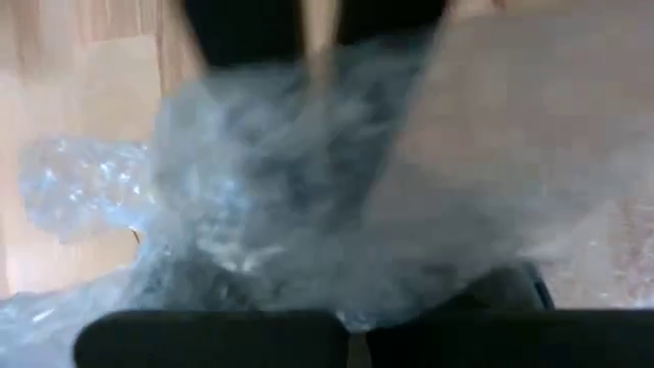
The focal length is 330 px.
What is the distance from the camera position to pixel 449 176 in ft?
0.55

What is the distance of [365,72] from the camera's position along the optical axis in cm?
16.6

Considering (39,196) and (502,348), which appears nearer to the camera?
(502,348)

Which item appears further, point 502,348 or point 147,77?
point 147,77

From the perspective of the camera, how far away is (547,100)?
16.3 cm

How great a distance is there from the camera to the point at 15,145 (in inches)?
6.76

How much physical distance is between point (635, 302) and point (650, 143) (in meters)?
0.08

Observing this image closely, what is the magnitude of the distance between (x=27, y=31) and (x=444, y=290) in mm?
238

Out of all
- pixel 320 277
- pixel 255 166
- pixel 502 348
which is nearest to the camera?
pixel 502 348

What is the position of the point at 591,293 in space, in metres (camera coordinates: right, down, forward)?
(0.130, 0.053, 0.161)

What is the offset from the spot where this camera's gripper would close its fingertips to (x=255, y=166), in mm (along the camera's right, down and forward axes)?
(-45, -28, 53)

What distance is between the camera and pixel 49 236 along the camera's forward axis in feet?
0.57

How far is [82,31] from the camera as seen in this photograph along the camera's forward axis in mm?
175

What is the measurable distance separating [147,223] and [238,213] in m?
0.05

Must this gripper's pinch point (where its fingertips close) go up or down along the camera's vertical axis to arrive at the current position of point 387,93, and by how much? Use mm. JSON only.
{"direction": "up", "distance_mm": 65}

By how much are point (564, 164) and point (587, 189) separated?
0.056 ft

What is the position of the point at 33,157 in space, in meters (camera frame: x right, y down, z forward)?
(-0.154, -0.014, 0.172)

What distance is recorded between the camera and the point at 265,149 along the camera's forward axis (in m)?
0.16

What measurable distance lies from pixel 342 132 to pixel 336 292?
0.11 meters

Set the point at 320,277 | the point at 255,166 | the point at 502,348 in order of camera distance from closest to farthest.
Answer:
the point at 502,348, the point at 320,277, the point at 255,166

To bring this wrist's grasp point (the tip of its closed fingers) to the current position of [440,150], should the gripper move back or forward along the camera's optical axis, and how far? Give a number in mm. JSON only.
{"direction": "forward", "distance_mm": 59}

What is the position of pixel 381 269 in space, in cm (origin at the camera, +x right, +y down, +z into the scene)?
(1.2, 1.9, 7.5)

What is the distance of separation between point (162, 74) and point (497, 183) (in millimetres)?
181

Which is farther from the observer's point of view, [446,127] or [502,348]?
[446,127]

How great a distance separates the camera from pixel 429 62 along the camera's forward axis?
0.550ft

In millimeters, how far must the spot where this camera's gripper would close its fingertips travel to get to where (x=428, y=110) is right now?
91

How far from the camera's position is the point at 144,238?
171mm
